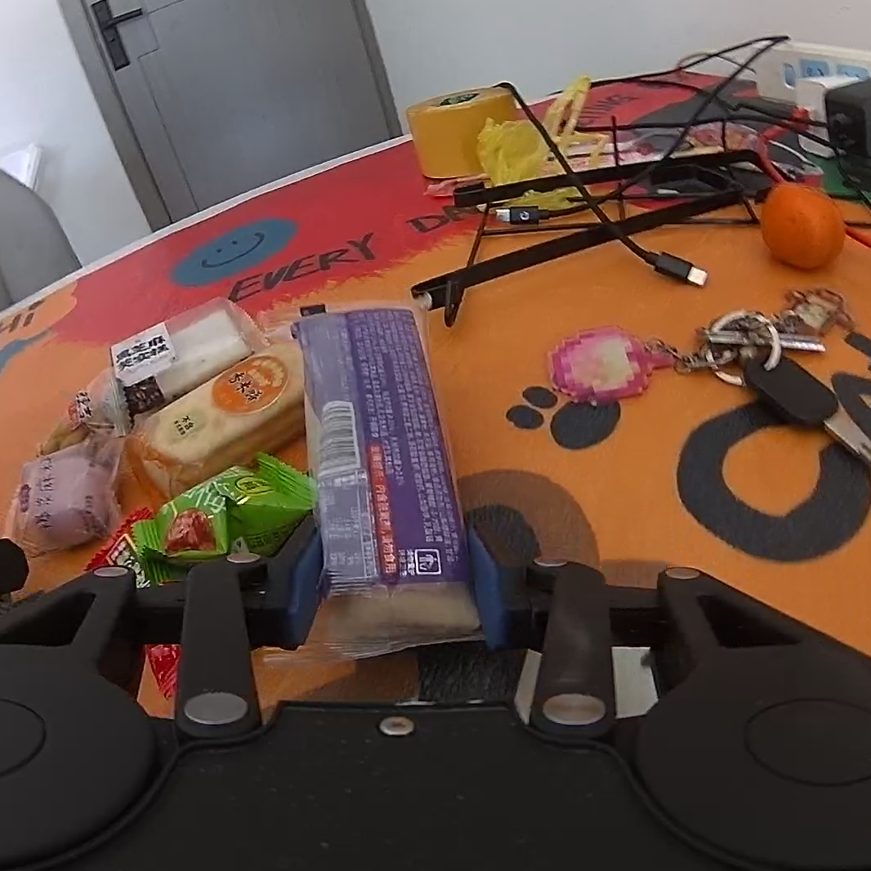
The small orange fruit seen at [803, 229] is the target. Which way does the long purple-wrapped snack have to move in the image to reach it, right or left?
right
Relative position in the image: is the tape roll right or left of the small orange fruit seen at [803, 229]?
left
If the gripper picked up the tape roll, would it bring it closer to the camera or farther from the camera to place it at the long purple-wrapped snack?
closer
